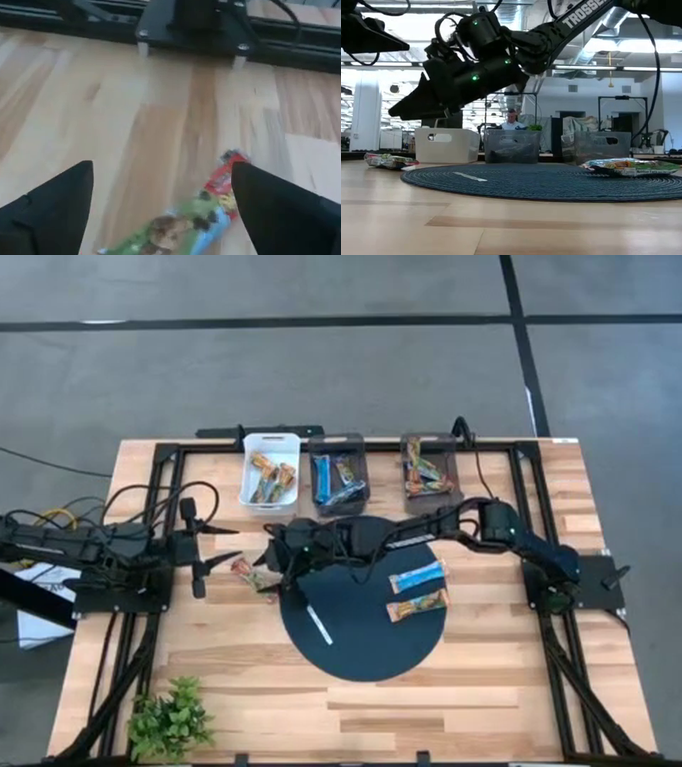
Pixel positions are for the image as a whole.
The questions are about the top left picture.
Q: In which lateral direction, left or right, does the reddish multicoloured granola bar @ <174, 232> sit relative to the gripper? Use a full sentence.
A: To bring the tool in line with the reddish multicoloured granola bar @ <174, 232>, nudge it right.
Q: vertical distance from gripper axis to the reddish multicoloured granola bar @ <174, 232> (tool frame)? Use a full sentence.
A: To line the gripper up with the reddish multicoloured granola bar @ <174, 232> in its own frame, it must move 5.5 cm down.
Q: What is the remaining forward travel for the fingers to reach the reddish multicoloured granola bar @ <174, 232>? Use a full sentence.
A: Only counting the approach direction, the reddish multicoloured granola bar @ <174, 232> is forward of the fingertip plane by 2.7 cm.
